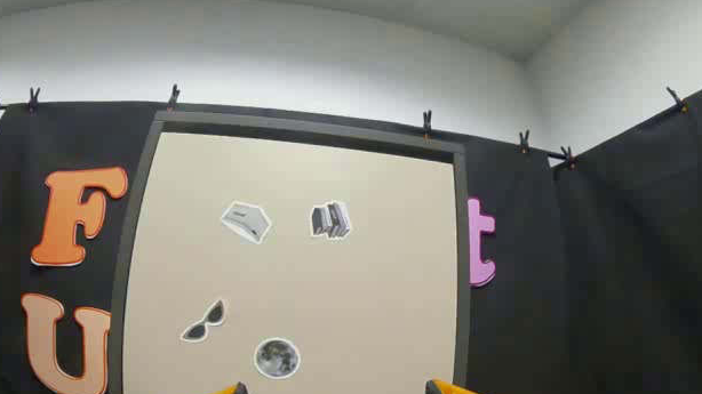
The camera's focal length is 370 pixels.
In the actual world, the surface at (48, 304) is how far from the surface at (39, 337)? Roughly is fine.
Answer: Somewhere around 11 cm.
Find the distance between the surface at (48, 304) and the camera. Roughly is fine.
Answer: The surface at (48, 304) sits about 71 cm away.
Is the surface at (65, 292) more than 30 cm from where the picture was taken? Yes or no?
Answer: Yes
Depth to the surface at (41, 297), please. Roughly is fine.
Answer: 71 cm from the camera.
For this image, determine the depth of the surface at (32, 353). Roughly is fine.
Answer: Depth: 64 cm.
